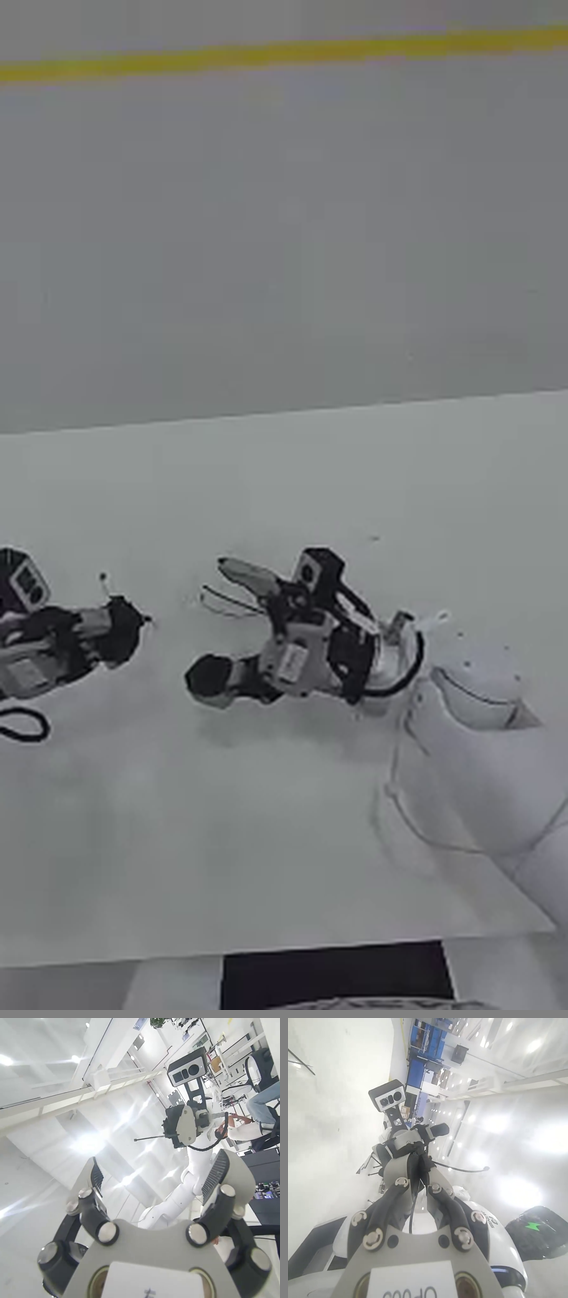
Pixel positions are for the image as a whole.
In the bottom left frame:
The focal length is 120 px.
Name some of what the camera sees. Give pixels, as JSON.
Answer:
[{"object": "black zip tie", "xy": [148, 1138]}]

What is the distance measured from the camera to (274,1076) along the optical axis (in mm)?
1580

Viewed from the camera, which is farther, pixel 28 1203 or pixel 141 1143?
pixel 141 1143

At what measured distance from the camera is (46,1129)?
4.633 m

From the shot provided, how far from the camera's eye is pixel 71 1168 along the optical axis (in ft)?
16.211

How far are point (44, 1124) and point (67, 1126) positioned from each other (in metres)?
0.751

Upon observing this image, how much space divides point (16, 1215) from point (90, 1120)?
3955 millimetres

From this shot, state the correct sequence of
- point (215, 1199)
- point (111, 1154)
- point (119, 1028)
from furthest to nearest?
point (111, 1154) > point (119, 1028) > point (215, 1199)

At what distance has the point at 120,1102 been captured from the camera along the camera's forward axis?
618.3 centimetres

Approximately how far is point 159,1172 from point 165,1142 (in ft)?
5.818

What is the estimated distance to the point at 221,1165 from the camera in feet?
0.267

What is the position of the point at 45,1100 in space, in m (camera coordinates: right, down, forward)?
(-2.999, -1.877, 4.087)

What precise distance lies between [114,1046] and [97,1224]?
588.7 centimetres

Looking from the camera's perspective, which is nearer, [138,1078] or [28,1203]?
[28,1203]

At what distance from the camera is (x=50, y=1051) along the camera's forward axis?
161.41 inches

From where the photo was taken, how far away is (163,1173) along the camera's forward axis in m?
6.834

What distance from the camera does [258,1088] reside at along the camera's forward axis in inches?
67.18

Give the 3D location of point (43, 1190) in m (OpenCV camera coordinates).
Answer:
(-3.223, 1.073, 4.585)
